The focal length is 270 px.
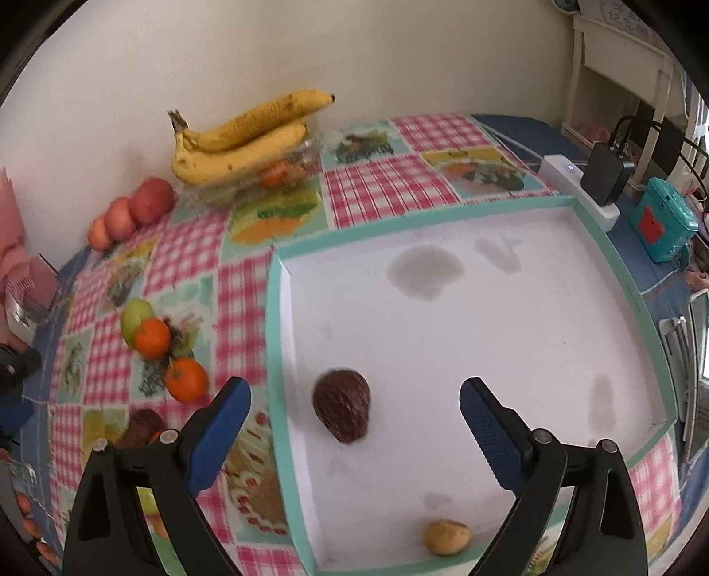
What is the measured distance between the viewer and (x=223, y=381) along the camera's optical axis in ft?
0.63

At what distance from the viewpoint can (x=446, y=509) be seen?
0.403 feet

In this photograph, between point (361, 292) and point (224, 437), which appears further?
point (361, 292)

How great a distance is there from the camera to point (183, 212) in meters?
0.34

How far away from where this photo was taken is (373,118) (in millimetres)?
363

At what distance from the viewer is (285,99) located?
0.794 ft

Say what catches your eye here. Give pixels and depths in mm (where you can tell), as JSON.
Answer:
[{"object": "white tray", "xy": [638, 306]}, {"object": "dark brown fruit", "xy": [342, 411], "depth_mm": 141}, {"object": "small tan fruit", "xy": [446, 536]}]

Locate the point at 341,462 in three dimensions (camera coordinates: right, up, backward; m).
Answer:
(-0.007, -0.098, -0.148)

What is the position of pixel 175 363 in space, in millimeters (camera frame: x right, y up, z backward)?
(-137, -45, -174)

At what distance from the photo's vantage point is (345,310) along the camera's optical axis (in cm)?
19.9

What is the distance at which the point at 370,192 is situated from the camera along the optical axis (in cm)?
26.1

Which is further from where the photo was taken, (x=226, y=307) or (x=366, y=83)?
(x=366, y=83)

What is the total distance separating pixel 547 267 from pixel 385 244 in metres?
0.14

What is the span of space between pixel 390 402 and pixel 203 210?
0.34 meters

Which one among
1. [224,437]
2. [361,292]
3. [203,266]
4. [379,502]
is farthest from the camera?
[203,266]

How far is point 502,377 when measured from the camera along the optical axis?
6.16 inches

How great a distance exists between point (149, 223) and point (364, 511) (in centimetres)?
46.7

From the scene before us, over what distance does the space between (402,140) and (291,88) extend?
186 millimetres
